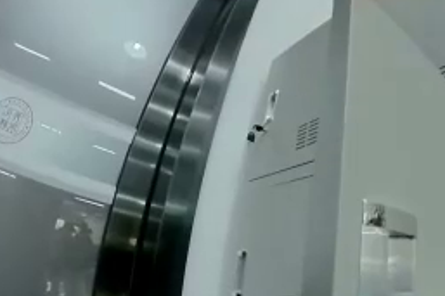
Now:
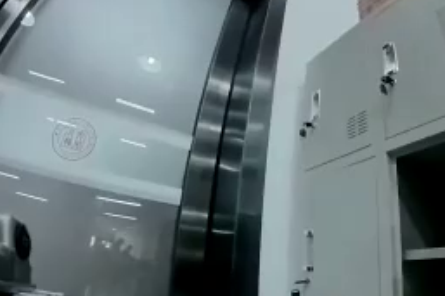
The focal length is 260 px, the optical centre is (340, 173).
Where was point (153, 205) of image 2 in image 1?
[81, 203]
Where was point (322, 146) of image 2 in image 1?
[269, 154]
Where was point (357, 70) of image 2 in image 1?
[318, 71]
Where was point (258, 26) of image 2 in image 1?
[227, 14]
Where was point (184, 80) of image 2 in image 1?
[137, 66]
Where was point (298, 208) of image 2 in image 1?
[237, 222]
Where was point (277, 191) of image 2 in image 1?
[215, 200]
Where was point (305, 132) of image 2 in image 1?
[254, 136]
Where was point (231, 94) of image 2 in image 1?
[190, 80]
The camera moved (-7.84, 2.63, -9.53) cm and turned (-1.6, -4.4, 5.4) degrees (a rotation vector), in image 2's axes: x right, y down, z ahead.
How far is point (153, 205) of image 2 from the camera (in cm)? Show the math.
In image 1: (81, 203)
Lens distortion: too large to triangulate
Estimated depth ≈ 66.8 cm
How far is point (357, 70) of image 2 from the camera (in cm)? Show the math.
In image 1: (318, 71)
Lens distortion: too large to triangulate
Estimated depth ≈ 70.3 cm
